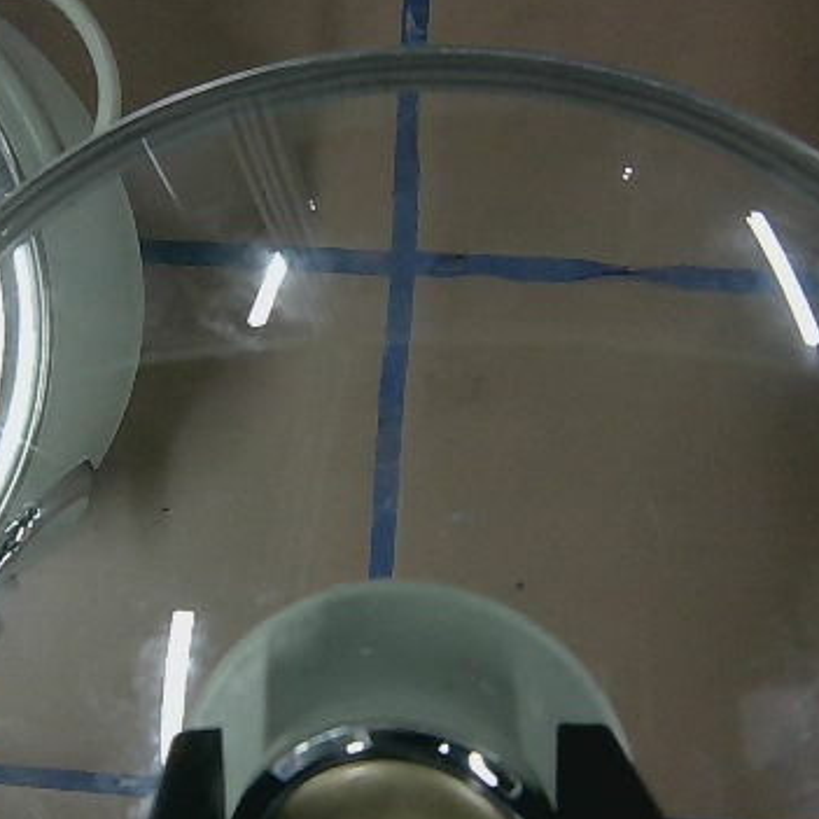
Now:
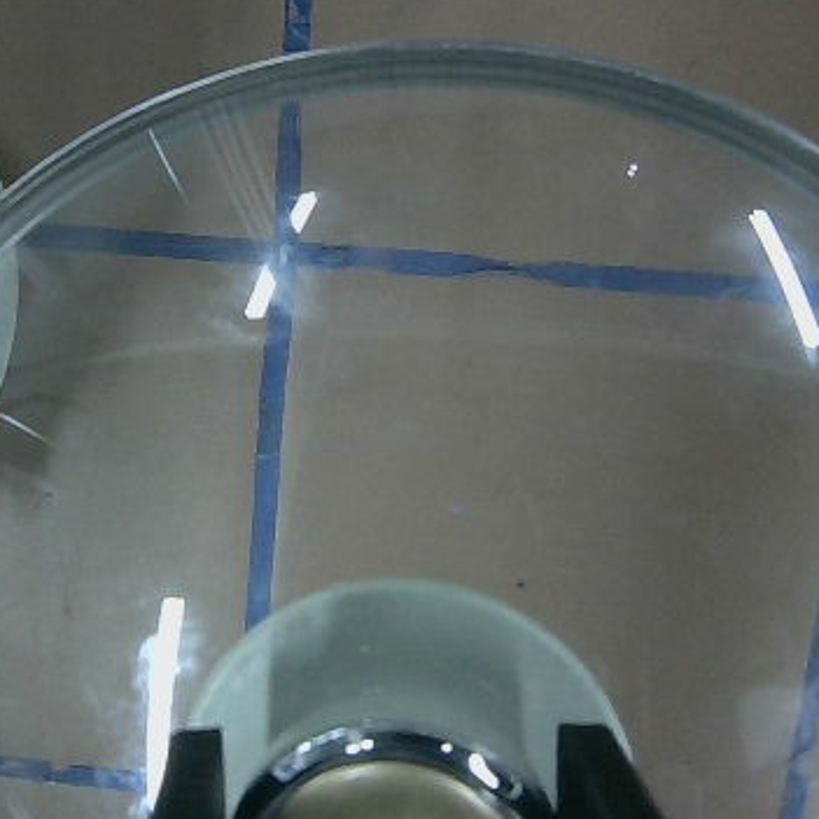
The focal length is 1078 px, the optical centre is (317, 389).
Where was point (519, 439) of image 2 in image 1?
[637, 442]
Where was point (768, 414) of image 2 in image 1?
out of view
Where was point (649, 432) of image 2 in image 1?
[768, 433]
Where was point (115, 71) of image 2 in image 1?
hidden
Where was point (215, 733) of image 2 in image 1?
on the gripper
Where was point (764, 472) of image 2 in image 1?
out of view
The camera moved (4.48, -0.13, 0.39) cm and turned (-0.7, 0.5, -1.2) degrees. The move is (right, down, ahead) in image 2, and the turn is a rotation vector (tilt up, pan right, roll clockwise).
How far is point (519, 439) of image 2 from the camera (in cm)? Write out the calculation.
In image 1: (637, 442)
Lens distortion: small
Without the rotation = (637, 442) rotated by (0.7, -0.5, 1.2) degrees = (626, 435)
Disparity in x = 626 - 519 = 107 px
Pixels from centre = 626 - 317 = 309 px
Depth = (focal length * move right - pixels from centre * move ahead) / disparity = (1078 * 4.48 - 309 * 0.39) / 107 = (4829.44 - 120.51) / 107 = 4708.93 / 107 = 44.0 cm
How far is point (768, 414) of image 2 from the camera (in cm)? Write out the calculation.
In image 1: out of view, so can't triangulate
Depth by eye: about 42.9 cm
